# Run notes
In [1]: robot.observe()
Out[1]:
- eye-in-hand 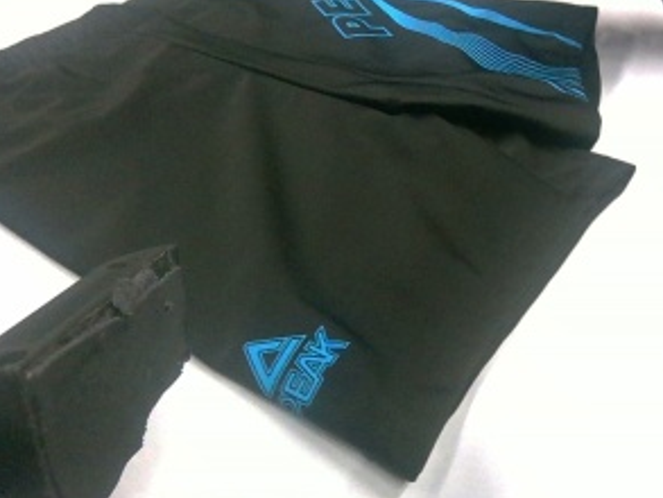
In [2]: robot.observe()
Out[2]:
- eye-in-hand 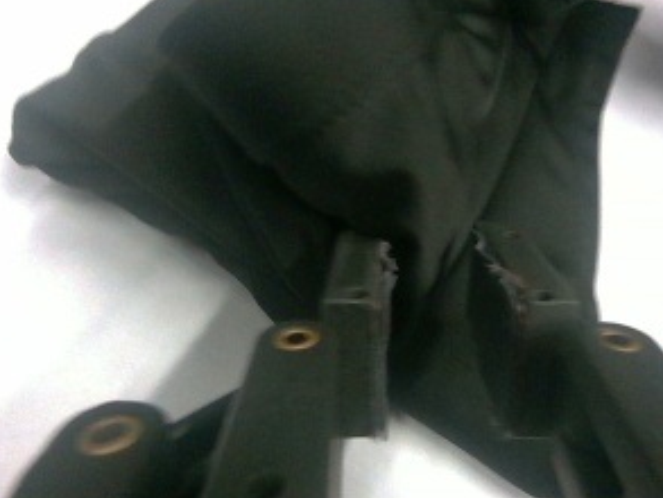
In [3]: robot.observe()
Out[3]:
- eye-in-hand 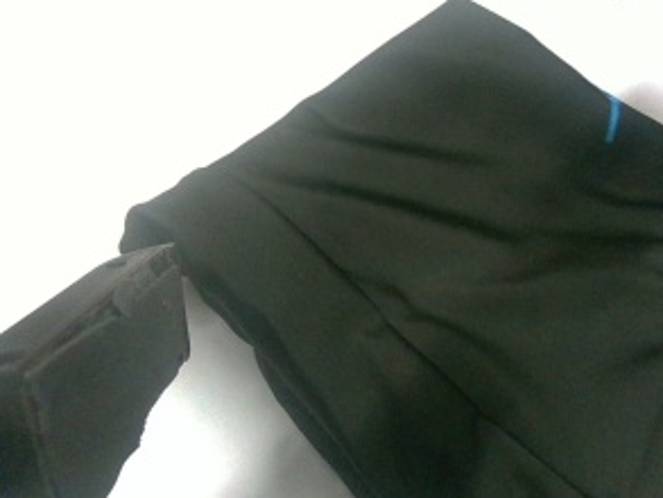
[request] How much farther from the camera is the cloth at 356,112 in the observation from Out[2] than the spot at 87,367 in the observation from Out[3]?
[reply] 34 millimetres
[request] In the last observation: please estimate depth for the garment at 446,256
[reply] 178 millimetres
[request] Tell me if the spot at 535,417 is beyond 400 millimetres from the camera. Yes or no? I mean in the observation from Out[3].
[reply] no
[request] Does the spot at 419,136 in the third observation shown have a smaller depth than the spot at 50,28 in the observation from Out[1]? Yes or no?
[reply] yes
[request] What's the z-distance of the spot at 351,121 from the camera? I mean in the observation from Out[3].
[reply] 202 millimetres
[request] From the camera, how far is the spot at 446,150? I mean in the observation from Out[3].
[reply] 199 millimetres
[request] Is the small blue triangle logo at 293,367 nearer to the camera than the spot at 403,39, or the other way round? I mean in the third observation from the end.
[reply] the small blue triangle logo at 293,367
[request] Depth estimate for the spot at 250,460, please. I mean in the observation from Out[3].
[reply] 148 millimetres
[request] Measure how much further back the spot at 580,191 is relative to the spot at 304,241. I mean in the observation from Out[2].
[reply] 65 millimetres
